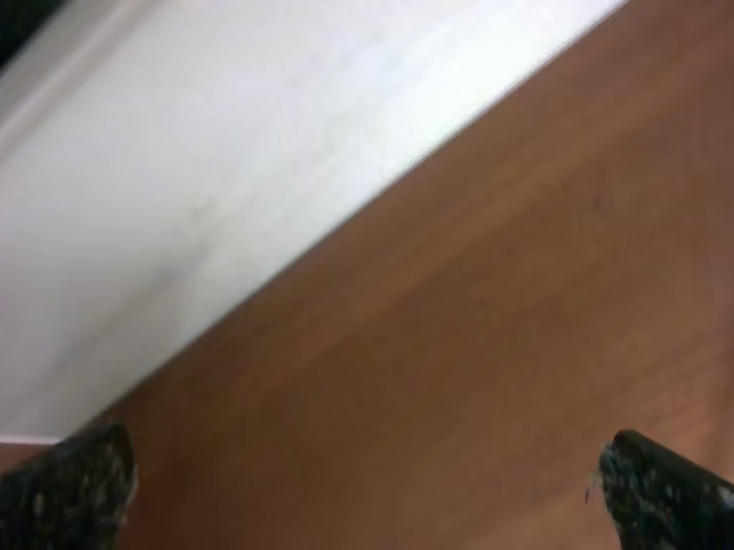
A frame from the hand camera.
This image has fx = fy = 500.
distance camera pixel 224,443
Measure in metres. Digits only.

0.683

Depth to pixel 610,245, please. Measure in metres. Digits only.

0.520

how far away is pixel 349,318 from the camera in this shot
Measure in metres. Digits only.

0.651

Need depth of pixel 421,330 from the camera. Measure in metres. Digits only.

0.595

